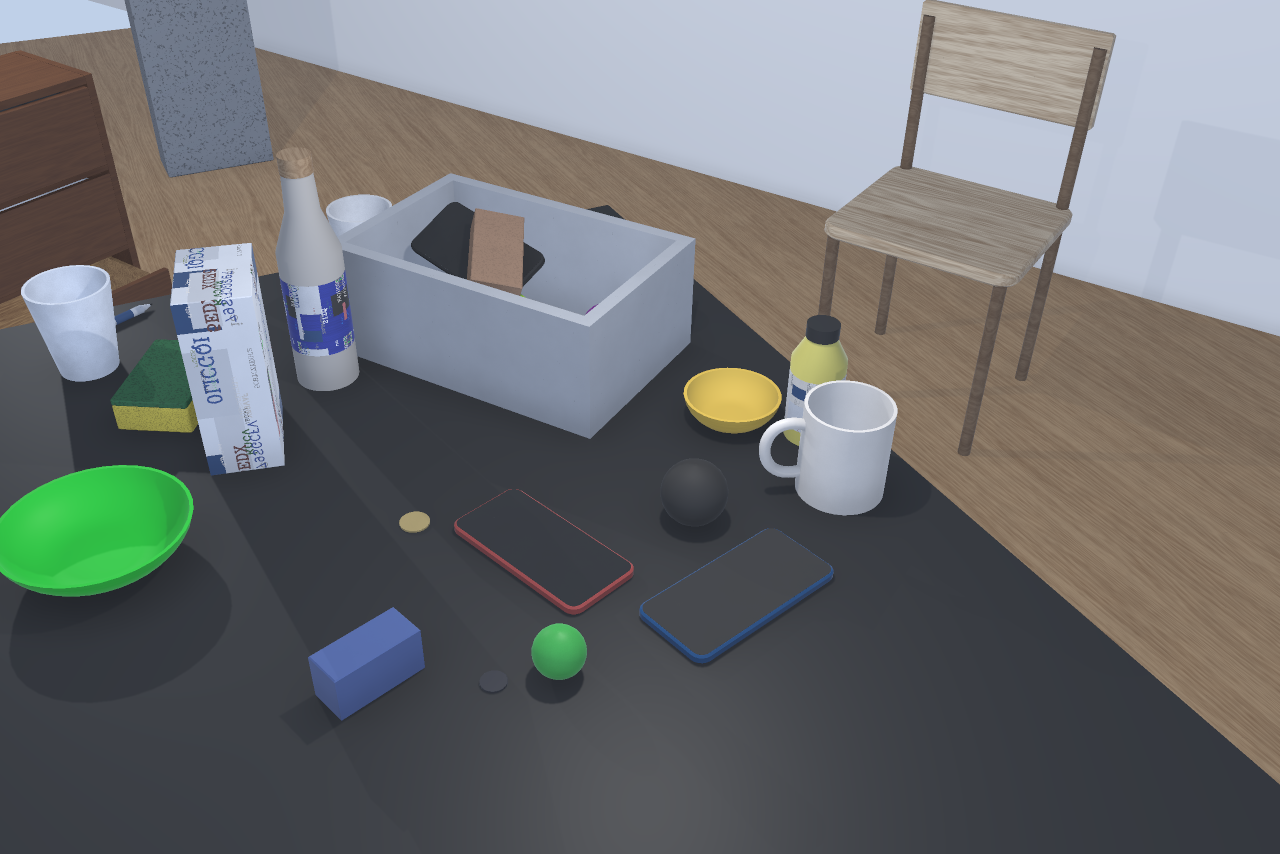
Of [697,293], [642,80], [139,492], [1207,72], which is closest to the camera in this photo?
[139,492]

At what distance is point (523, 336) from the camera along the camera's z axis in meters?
1.075

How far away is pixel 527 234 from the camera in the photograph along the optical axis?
49.61 inches

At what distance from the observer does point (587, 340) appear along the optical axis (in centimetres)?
103.8

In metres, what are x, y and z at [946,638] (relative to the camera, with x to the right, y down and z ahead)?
(0.232, 0.160, 0.898)

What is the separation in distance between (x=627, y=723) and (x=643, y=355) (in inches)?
16.68

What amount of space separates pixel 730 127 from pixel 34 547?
10.275ft

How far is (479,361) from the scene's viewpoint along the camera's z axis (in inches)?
44.12

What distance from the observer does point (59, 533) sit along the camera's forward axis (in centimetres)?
96.6

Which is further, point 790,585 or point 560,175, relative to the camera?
point 560,175

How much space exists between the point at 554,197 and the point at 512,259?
2.688m

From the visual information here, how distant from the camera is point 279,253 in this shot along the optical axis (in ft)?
3.548

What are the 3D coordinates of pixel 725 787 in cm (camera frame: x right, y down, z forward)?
(5.6, 23.8, 78.3)

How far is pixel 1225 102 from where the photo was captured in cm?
294.6

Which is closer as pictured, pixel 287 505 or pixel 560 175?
pixel 287 505

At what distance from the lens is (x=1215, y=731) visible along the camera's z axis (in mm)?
829

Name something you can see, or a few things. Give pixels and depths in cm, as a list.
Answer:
- bowl [732,399]: 114.7 cm
- box [496,250]: 114.4 cm

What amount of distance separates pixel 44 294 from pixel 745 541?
0.722 meters
